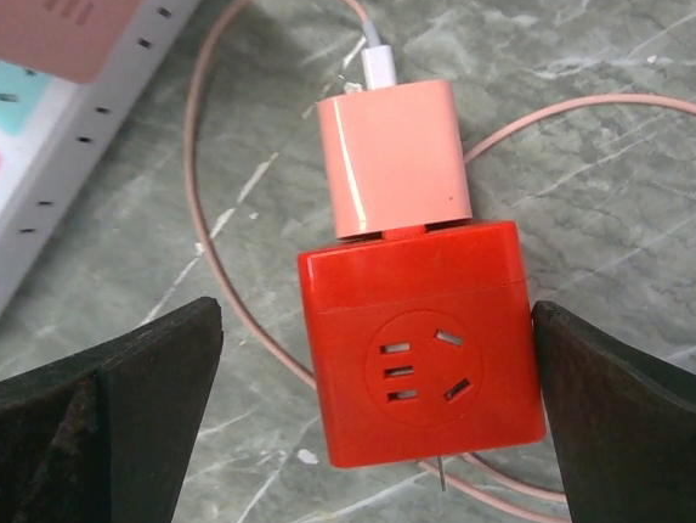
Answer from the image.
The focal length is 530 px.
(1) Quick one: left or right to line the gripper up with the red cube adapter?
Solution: right
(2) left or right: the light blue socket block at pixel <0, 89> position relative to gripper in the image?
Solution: left
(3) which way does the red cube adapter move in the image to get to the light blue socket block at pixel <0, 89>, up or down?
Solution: up
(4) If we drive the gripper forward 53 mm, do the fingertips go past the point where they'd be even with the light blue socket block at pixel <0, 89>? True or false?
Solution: false
